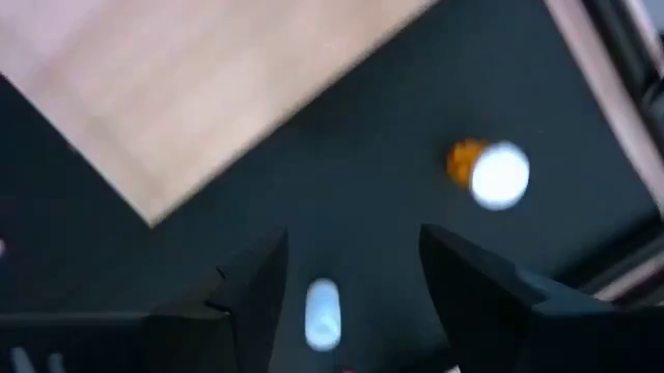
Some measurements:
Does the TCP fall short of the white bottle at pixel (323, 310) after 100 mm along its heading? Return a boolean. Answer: true
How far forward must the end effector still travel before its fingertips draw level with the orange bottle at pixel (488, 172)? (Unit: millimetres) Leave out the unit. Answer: 150
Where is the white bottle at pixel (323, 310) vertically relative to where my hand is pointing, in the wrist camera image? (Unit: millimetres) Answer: 155 down
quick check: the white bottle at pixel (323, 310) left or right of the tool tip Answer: left
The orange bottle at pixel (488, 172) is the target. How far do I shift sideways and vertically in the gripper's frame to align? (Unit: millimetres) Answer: 111 right; 24 down
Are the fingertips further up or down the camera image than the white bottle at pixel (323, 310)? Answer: up
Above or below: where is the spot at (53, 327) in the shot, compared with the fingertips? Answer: below
